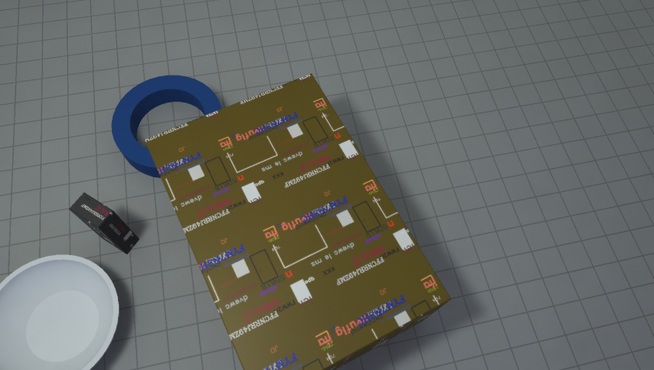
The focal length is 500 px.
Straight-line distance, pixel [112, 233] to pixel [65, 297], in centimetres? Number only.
8.1
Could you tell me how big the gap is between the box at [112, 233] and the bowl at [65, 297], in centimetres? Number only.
2.3
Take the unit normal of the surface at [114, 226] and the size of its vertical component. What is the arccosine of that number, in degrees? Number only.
90
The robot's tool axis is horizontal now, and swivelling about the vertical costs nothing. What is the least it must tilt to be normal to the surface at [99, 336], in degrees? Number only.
48
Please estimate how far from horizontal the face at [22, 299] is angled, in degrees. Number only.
44
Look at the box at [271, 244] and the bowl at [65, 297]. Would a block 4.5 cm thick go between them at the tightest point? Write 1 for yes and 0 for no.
1
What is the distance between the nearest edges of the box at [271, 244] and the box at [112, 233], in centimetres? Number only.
4.7
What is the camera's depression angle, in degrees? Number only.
65
